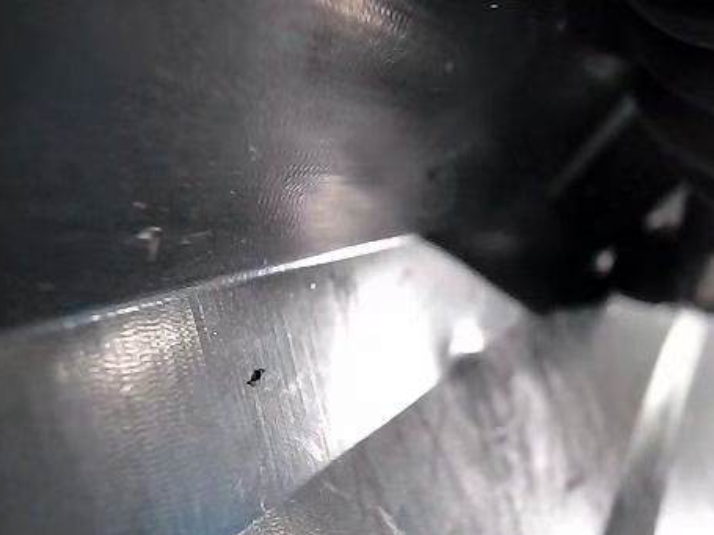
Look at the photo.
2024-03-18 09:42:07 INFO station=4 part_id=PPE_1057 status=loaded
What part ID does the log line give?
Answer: PPE_1057
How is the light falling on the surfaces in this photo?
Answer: It is uneven, with bright glare in some spots and deep shadow in others.
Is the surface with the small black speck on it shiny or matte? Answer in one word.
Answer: Shiny
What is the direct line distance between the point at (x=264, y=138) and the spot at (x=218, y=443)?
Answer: 40 mm.
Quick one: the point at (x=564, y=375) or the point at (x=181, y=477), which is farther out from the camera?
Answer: The point at (x=564, y=375).
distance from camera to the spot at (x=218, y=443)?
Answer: 64 mm.
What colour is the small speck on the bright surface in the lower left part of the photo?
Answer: Black
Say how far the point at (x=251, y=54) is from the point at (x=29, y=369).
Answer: 42 mm.
